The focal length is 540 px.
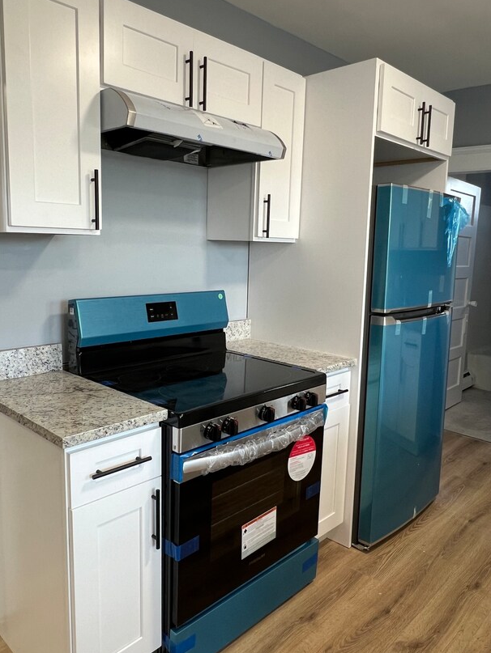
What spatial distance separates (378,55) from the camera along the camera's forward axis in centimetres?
323

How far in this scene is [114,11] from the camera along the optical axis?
1762mm

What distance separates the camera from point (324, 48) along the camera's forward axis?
312cm

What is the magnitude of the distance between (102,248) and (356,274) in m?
1.11

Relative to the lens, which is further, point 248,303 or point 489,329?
point 489,329

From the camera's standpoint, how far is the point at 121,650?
169 centimetres

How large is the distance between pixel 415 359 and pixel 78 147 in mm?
1781

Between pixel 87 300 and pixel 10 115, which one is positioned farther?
pixel 87 300

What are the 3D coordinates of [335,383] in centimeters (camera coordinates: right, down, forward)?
(40, 25, 239)

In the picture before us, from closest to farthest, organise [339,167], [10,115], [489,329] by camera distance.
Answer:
[10,115], [339,167], [489,329]

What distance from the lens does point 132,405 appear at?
170 centimetres

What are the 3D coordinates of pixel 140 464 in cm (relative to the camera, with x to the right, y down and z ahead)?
(-32, 42, 165)

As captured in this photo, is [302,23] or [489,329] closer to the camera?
[302,23]

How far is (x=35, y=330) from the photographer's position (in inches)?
80.3

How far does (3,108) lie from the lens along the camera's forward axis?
1590mm

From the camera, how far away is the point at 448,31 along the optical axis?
9.33 ft

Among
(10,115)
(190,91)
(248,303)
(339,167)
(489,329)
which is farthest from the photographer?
(489,329)

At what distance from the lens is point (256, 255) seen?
2.86 metres

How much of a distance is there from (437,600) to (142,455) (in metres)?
1.48

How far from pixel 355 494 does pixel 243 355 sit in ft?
2.84

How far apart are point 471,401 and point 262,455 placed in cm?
361

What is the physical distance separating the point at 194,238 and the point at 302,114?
782 mm

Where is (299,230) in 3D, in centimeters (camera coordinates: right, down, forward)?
(26, -47, 264)
